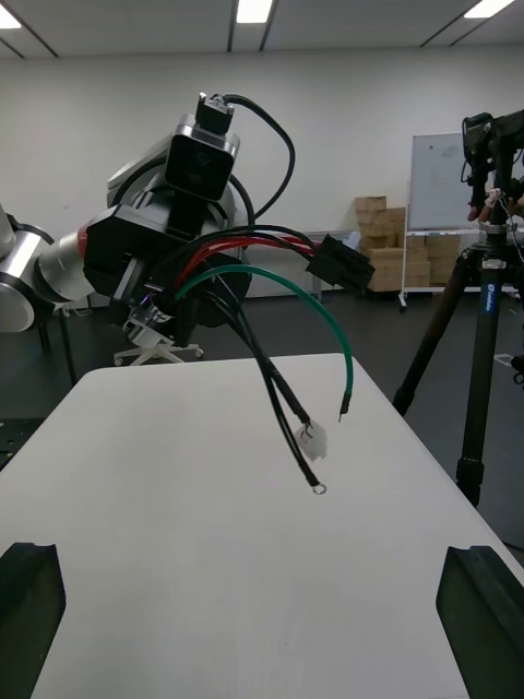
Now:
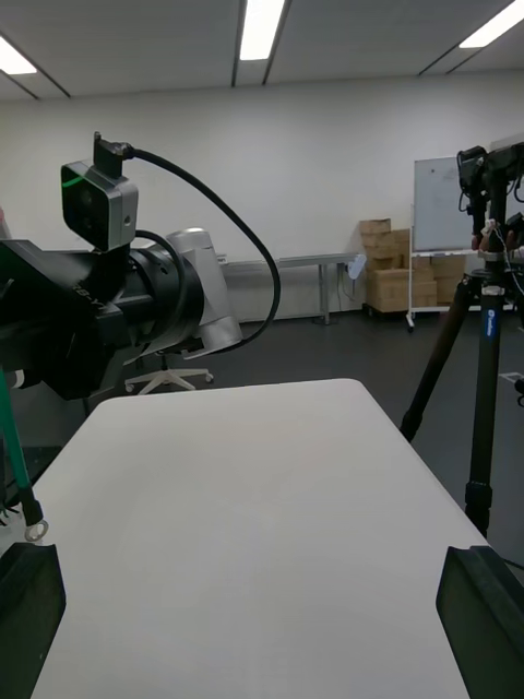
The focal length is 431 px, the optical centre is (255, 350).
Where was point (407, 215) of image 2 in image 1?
[403, 193]
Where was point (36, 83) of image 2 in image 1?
[21, 40]
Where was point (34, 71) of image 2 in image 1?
[18, 27]
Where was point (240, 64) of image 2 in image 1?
[237, 28]
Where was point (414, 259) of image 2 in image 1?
[408, 238]
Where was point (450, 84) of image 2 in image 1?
[452, 57]
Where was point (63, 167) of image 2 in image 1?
moved
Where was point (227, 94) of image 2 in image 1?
[223, 59]
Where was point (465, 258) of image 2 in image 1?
[460, 238]
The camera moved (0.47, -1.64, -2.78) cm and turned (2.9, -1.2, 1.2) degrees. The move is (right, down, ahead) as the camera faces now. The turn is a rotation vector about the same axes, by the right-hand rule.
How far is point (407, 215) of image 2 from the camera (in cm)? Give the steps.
Same point in image 1: (403, 193)
Lens distortion: small
With the camera's turn undone = (403, 193) rotated by (-2.9, 1.2, -1.2) degrees = (407, 213)
Parallax in y = 213 − 215 = -2 px, too small to triangulate
Estimated depth ≈ 509.7 cm
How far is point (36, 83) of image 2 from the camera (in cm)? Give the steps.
Same point in image 1: (21, 40)
Lens distortion: small
With the camera's turn undone = (21, 40) rotated by (-2.9, 1.2, -1.2) degrees = (34, 80)
Parallax in y = 80 − 83 = -3 px, too small to triangulate
Estimated depth ≈ 449.1 cm
